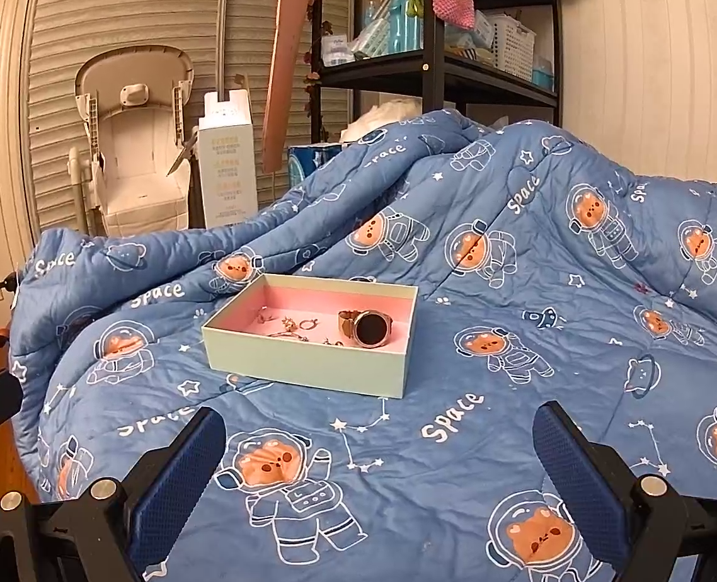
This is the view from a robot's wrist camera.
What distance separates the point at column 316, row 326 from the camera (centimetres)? ~45.8 centimetres
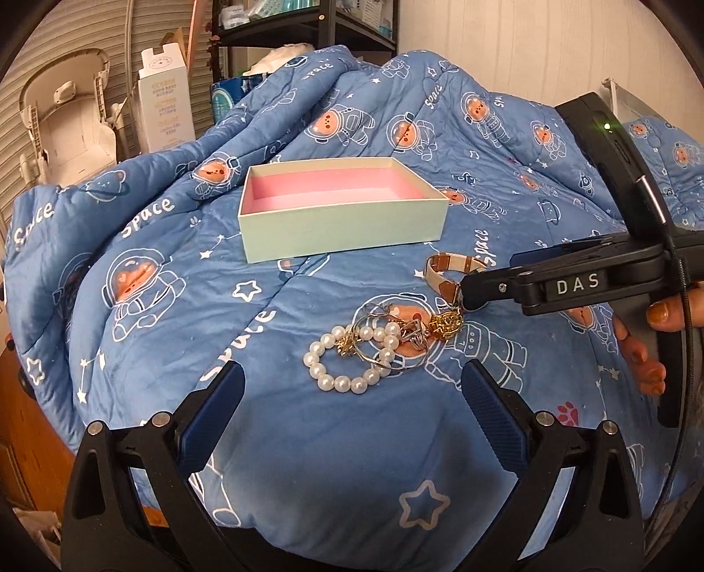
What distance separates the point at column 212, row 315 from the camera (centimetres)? ~17.9 centimetres
